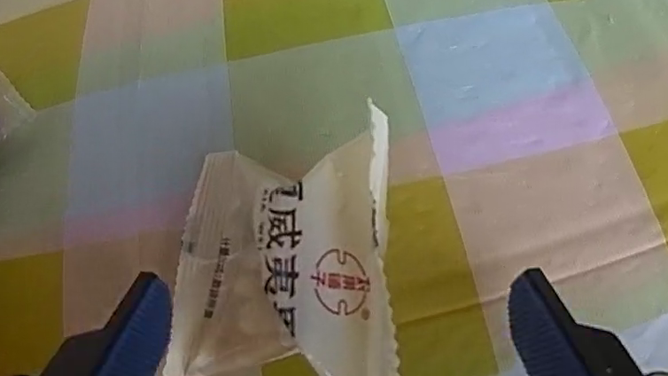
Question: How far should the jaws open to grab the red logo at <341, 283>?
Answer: 0.011 m

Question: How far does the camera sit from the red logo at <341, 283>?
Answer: 0.098 m

